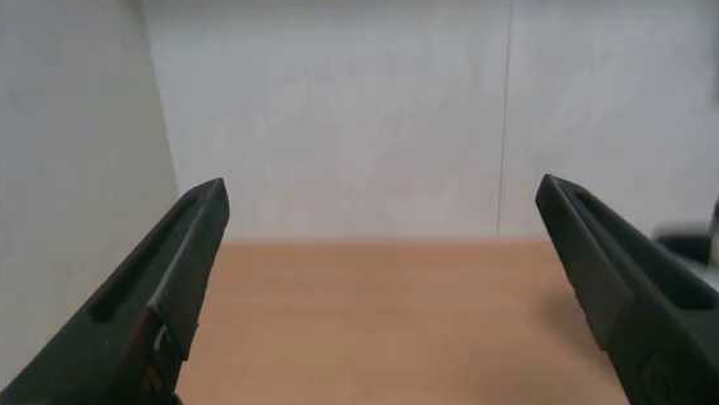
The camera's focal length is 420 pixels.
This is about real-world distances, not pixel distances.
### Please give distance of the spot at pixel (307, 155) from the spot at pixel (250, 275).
310 mm

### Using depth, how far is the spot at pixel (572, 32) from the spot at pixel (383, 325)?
705 mm

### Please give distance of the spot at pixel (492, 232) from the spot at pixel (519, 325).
381 mm

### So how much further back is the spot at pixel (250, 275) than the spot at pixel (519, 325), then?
170 mm

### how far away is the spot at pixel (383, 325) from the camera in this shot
672 mm

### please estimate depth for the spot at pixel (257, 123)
961 mm

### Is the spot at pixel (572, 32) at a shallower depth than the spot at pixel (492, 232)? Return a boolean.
True

